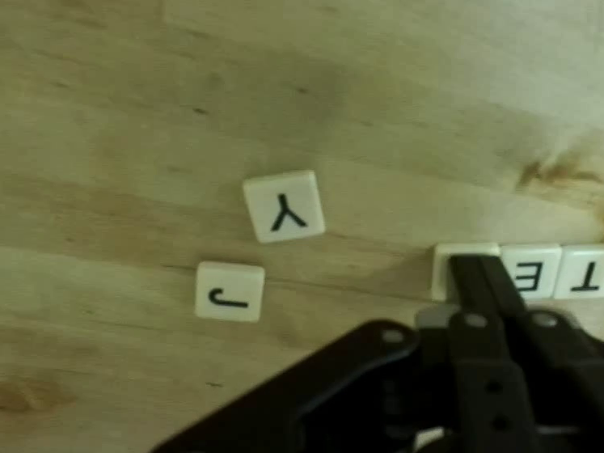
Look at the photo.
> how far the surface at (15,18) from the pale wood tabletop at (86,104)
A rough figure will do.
Roughly 2 centimetres in a straight line.
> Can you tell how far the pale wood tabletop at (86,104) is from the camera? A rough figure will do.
14 centimetres.
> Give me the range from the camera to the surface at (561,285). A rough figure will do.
Roughly 17 centimetres from the viewpoint.
